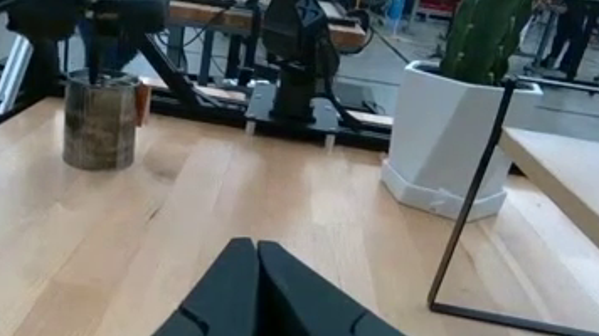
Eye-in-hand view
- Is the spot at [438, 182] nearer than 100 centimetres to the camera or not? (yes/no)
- yes
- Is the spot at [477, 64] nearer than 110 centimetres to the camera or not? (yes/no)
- yes
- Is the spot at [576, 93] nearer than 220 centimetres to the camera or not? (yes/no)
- no
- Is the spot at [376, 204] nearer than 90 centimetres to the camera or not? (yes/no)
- yes
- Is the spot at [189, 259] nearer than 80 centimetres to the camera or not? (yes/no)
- yes
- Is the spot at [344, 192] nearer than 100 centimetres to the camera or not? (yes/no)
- yes
